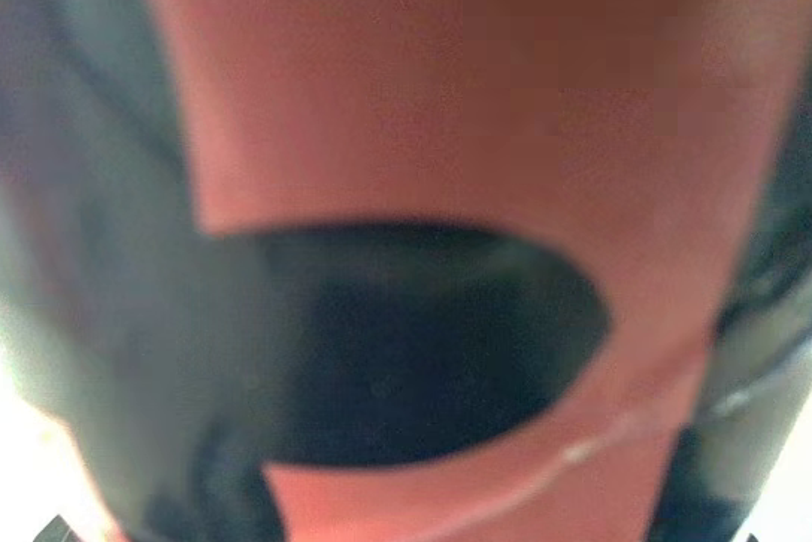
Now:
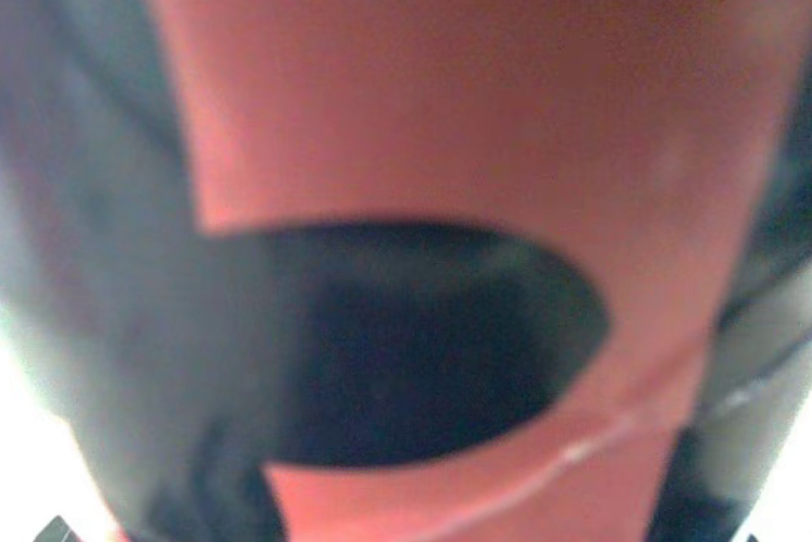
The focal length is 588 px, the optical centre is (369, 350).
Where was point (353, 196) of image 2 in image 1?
moved
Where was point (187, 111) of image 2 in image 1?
moved
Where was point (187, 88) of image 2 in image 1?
moved
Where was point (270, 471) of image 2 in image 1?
moved
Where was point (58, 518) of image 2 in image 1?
on the gripper
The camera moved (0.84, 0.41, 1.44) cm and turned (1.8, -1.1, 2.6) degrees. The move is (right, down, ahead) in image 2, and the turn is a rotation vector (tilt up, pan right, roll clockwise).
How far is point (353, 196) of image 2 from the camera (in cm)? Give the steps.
In image 1: it moved, so can't triangulate
Estimated depth ≈ 4.3 cm
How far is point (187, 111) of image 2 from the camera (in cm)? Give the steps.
In image 1: it moved, so can't triangulate
Estimated depth ≈ 4.2 cm
